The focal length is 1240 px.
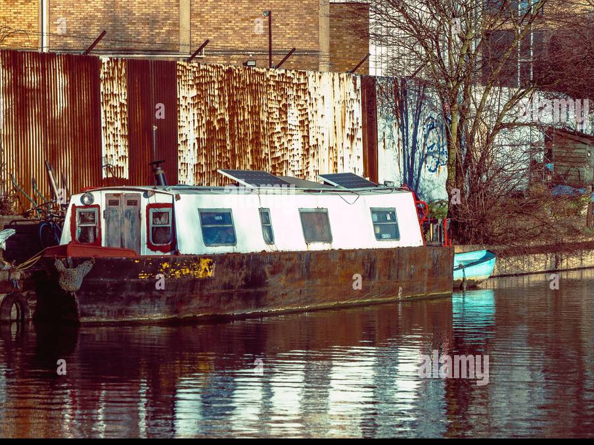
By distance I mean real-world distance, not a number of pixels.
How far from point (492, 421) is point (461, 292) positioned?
15.9 metres

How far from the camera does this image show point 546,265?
34.1 metres

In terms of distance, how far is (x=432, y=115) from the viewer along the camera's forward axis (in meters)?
34.7

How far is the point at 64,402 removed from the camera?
13382mm

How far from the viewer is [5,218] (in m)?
23.7

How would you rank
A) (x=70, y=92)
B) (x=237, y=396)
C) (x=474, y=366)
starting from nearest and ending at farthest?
(x=237, y=396), (x=474, y=366), (x=70, y=92)

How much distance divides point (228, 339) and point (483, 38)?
15673mm

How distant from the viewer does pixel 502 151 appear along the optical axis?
34.1 metres

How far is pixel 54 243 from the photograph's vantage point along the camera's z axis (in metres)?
23.4

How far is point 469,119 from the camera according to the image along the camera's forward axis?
32.9 m

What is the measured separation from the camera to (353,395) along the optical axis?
1406 centimetres

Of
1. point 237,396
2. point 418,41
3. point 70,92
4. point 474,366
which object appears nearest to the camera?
point 237,396

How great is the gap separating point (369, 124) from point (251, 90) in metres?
4.38

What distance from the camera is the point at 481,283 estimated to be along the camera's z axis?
29814mm

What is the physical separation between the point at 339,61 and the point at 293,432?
1226 inches

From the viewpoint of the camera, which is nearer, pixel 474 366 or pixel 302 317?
pixel 474 366

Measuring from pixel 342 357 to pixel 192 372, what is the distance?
8.20 feet

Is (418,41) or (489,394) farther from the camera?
(418,41)

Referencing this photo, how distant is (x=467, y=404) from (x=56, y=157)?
47.8 ft

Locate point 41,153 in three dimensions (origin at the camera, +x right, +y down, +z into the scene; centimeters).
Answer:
(-531, -142, 2550)

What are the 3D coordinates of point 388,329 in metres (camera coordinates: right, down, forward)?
(1.52, 1.79, 20.72)

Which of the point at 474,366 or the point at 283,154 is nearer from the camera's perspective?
the point at 474,366
